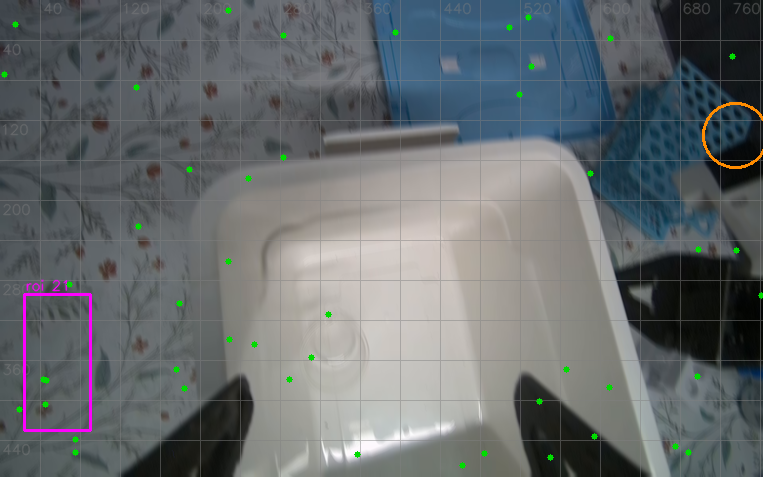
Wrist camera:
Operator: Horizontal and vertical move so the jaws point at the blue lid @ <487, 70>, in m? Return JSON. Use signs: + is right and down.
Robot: {"right_m": 0.155, "down_m": -0.116}
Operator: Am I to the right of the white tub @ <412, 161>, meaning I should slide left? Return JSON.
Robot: {"answer": false}
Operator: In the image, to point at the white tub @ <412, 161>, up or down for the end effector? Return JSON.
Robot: {"answer": "up"}
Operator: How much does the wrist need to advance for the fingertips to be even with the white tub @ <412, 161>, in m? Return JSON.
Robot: {"answer_m": 0.099}
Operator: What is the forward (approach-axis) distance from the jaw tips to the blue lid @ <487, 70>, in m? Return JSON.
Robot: {"answer_m": 0.376}
